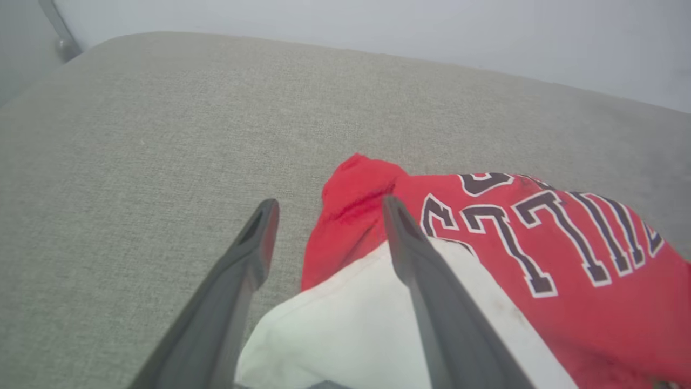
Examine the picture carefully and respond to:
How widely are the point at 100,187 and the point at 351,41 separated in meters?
0.513

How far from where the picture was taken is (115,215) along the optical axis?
17.8 cm

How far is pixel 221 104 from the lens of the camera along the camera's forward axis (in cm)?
26.3

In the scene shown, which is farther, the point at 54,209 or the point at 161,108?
the point at 161,108

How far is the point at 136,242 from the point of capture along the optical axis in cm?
16.9

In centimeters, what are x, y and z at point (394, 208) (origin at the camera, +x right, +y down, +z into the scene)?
(1.8, 0.8, 9.6)

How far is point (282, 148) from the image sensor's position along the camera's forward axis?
0.230 metres

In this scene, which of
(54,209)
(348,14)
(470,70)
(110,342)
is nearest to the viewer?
(110,342)

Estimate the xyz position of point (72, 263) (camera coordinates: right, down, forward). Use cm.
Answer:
(-17.0, 4.9, 15.7)

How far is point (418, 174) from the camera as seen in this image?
0.743 ft

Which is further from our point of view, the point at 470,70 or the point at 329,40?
the point at 329,40

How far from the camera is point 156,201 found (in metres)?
0.188

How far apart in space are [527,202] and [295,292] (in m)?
0.158

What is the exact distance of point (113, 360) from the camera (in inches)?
5.26

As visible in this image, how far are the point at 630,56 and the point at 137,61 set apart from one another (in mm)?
920

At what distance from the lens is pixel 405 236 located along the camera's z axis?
0.273 ft

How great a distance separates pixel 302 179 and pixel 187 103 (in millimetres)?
153

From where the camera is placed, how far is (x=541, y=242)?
0.487 feet

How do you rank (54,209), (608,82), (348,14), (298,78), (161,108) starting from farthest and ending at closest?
(608,82) → (348,14) → (298,78) → (161,108) → (54,209)

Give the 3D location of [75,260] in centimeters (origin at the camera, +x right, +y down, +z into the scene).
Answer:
(-16.9, 4.7, 15.8)

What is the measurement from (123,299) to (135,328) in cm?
1.9

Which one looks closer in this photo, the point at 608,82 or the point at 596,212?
the point at 596,212

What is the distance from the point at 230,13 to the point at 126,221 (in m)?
0.519
